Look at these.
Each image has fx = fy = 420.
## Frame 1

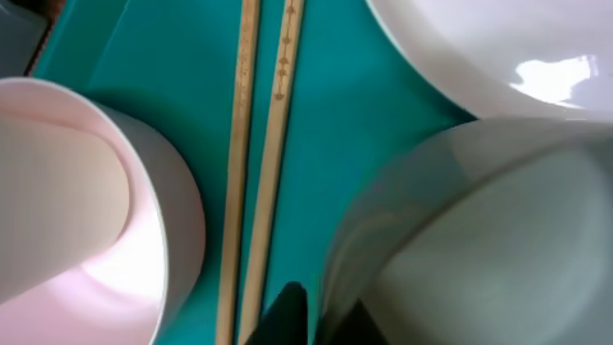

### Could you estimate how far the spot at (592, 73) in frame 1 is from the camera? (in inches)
5.1 in.

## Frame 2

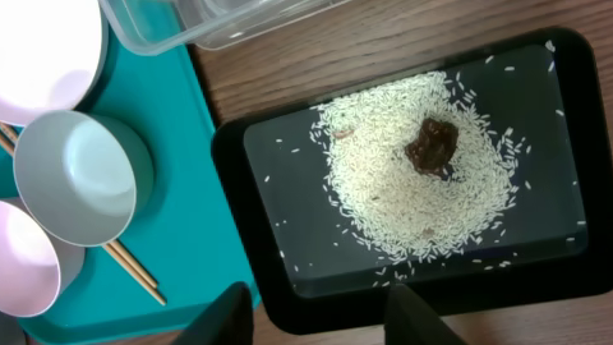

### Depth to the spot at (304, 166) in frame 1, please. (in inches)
6.6 in.

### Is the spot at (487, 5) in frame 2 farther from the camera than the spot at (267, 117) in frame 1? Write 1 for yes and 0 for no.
1

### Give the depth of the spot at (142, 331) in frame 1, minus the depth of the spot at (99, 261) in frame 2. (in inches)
-10.1 in.

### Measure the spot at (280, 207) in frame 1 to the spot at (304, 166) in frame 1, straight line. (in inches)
0.8 in.

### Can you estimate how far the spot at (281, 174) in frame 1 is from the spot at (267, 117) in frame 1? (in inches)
1.0 in.

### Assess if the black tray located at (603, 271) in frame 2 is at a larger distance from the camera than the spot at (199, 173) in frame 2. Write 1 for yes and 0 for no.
0

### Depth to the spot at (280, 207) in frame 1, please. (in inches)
6.8 in.

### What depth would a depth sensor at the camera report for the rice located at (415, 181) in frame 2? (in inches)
12.9 in.

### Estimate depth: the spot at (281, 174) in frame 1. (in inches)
6.7 in.

